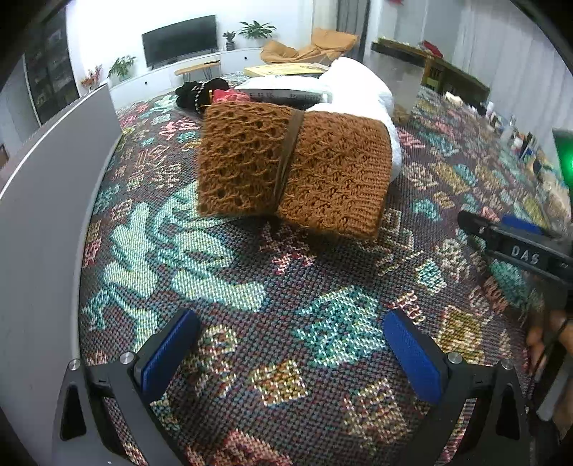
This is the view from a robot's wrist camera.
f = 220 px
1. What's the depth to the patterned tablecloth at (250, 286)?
Around 12.0 centimeters.
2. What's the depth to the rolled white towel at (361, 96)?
Around 14.0 centimeters.
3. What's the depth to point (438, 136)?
Around 25.8 centimeters.
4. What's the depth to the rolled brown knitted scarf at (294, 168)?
Around 10.8 centimeters.
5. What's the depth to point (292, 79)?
Around 16.2 centimeters.
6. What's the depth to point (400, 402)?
Around 8.3 centimeters.
